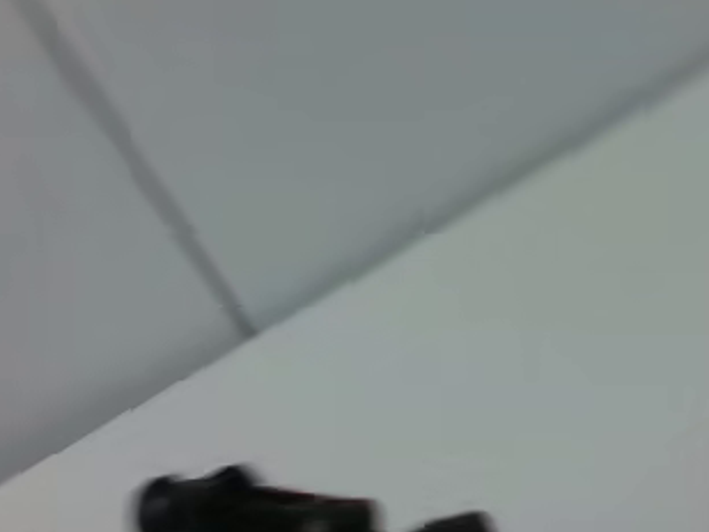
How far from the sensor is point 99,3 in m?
0.721

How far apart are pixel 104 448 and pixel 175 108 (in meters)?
0.186

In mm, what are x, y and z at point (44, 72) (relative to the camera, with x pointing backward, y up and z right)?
(-729, 101, -160)

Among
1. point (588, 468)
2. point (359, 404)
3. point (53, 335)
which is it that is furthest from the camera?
point (53, 335)

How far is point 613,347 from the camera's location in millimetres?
630

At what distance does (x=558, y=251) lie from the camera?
2.354 ft

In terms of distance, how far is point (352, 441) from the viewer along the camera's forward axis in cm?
66.3

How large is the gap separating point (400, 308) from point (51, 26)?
0.232 m

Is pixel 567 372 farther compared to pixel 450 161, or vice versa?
pixel 450 161

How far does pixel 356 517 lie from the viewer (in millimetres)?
264

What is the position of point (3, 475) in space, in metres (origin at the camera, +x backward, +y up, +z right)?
(-0.826, -0.120, -0.201)

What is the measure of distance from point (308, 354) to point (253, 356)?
39 mm

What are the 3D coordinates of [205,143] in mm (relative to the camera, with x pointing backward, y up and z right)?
(-767, 68, -82)

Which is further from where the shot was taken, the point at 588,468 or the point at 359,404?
the point at 359,404

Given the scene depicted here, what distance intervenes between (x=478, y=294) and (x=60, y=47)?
0.251m

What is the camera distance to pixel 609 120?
821mm

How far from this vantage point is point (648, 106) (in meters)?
0.804

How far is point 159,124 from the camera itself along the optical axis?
75.6cm

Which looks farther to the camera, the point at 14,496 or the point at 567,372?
the point at 14,496

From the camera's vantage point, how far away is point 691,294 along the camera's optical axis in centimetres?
63.5

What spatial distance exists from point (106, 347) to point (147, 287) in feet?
0.140

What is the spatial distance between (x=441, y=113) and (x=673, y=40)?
0.485ft

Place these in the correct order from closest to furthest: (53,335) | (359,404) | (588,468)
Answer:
(588,468)
(359,404)
(53,335)
